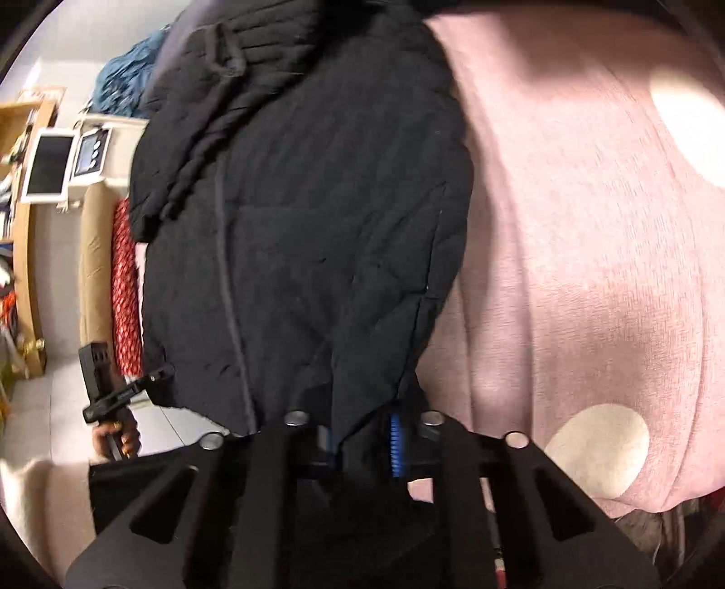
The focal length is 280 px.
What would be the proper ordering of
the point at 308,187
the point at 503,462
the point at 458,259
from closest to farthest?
1. the point at 503,462
2. the point at 458,259
3. the point at 308,187

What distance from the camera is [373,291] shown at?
5.14 inches

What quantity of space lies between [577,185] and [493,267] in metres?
0.069

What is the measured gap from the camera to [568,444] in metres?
0.109

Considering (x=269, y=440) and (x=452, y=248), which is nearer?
(x=269, y=440)

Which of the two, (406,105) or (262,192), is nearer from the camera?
(406,105)

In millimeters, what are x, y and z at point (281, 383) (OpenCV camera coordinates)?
(-60, 69, 207)

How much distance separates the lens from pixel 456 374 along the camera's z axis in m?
0.150

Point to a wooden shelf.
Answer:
[22,226]

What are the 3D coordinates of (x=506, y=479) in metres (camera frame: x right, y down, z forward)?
(0.043, 0.053, 0.059)

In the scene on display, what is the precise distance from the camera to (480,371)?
14.2 centimetres

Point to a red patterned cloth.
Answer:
(125, 294)

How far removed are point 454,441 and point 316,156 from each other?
0.193 m

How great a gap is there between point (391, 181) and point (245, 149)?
15.4 cm

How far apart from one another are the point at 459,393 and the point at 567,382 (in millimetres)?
65

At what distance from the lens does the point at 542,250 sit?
120 millimetres

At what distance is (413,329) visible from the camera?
120 millimetres

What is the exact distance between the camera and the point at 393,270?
13.1 cm

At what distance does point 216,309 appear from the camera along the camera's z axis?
24.3 cm

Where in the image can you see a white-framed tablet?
[48,168]
